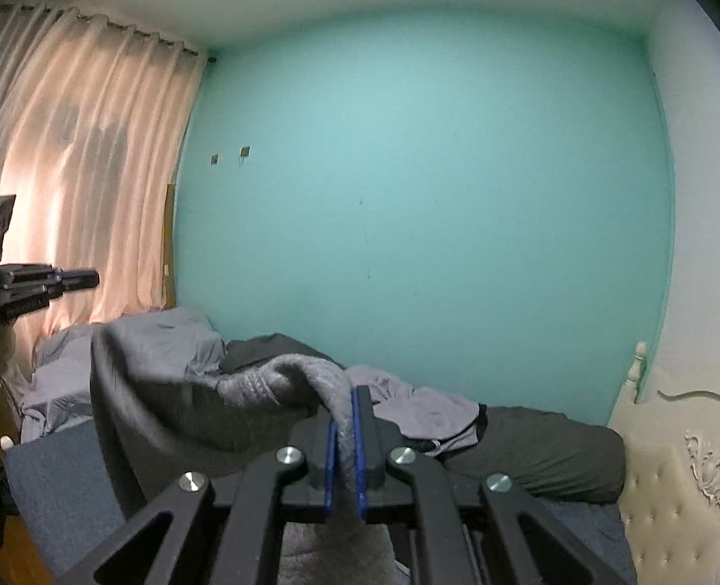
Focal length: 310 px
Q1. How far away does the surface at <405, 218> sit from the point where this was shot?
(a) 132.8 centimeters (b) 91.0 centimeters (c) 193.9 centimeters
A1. a

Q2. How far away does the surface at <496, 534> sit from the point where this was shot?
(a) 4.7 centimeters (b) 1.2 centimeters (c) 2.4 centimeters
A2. a

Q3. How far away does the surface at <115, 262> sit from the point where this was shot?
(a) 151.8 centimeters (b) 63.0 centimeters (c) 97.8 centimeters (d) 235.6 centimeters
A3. a

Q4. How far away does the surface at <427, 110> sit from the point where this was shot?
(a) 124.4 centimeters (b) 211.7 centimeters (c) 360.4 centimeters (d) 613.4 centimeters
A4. a

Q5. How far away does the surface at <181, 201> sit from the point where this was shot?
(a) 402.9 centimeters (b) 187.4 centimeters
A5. b

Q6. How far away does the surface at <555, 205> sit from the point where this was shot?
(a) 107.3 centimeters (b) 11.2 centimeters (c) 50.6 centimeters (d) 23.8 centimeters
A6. a

